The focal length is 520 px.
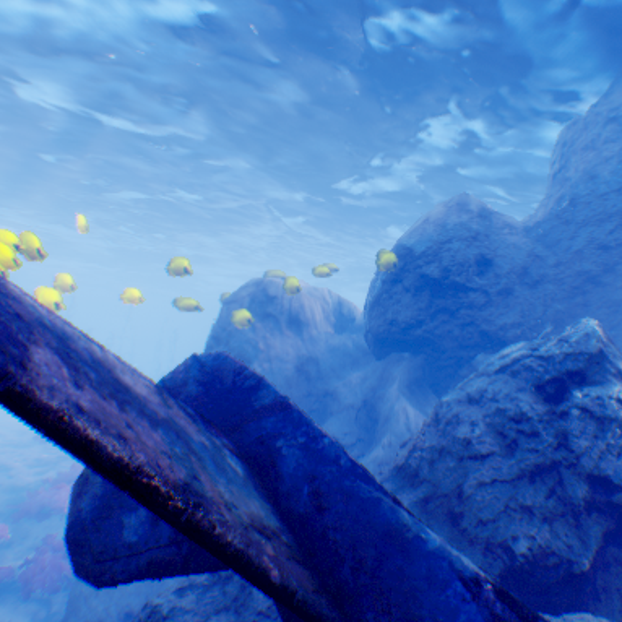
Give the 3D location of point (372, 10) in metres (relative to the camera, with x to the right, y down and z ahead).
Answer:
(1.50, -7.32, 11.68)

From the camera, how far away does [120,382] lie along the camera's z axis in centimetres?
285

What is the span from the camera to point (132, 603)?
33.9 ft

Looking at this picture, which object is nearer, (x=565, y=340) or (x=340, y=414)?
(x=565, y=340)

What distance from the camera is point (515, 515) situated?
5525 mm

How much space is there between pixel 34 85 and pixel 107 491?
718 inches

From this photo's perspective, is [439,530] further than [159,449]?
Yes

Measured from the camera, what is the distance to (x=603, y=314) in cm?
1091

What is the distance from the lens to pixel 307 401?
13398 millimetres

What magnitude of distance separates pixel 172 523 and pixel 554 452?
467 centimetres

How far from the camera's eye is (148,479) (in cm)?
225

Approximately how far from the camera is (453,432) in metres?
6.42

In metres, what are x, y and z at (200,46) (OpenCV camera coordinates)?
(-3.12, -7.57, 14.30)

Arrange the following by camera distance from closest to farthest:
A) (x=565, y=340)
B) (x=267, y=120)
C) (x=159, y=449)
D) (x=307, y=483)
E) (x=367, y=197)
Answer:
1. (x=159, y=449)
2. (x=307, y=483)
3. (x=565, y=340)
4. (x=267, y=120)
5. (x=367, y=197)

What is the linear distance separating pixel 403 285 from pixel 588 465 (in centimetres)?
680

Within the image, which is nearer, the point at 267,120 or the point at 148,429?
the point at 148,429

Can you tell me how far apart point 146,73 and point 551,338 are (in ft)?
49.1

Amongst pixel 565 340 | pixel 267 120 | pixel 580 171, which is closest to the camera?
pixel 565 340

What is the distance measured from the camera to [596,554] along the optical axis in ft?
18.1

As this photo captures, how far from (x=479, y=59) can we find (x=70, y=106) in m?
15.0

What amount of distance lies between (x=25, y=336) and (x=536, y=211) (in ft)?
40.2

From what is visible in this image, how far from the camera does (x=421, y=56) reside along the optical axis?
13208 millimetres

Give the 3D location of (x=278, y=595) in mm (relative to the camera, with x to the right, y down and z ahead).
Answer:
(-130, 1308, 2687)
